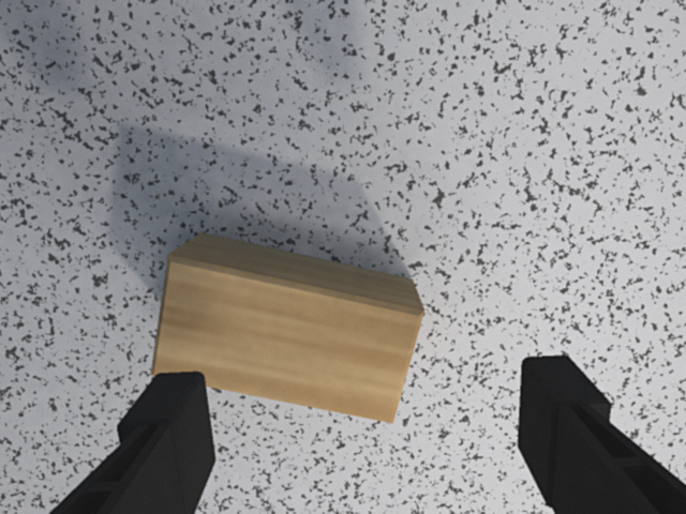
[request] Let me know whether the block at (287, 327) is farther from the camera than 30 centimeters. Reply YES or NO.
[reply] NO.
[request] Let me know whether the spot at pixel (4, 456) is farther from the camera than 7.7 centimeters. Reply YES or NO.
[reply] YES.
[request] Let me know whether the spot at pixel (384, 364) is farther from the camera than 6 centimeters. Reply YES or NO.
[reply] YES.
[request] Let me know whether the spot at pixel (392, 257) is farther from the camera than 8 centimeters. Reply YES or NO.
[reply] YES.
